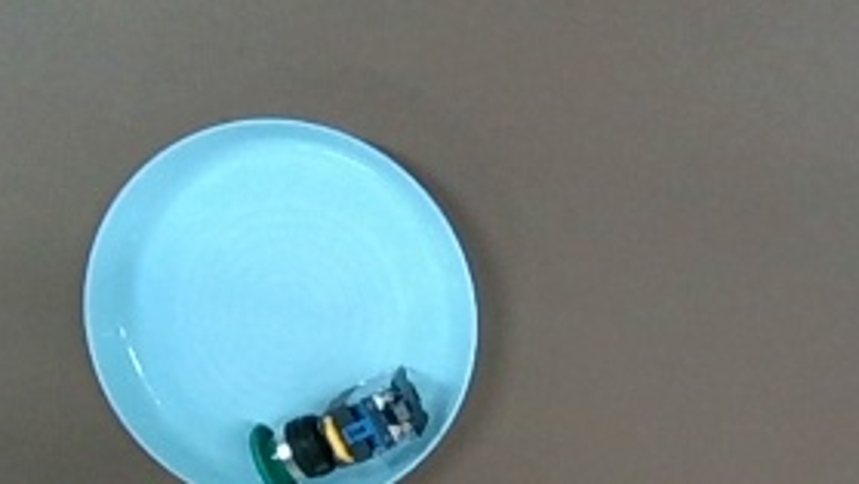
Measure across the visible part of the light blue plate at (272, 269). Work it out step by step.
Physical size ≈ 18.6 cm
Edges: (84, 315), (475, 315)
Apparent size = 475 − 84 = 391 px
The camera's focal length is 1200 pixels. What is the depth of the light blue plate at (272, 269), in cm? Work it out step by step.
Depth = focal length × physical size / apparent size = 1200 × 18.6 / 391 = 57.1 cm
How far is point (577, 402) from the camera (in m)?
0.58
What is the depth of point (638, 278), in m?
0.56
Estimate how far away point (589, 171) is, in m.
0.55
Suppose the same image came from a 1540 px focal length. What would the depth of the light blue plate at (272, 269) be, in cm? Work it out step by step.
Depth = focal length × physical size / apparent size = 1540 × 18.6 / 391 = 73.3 cm
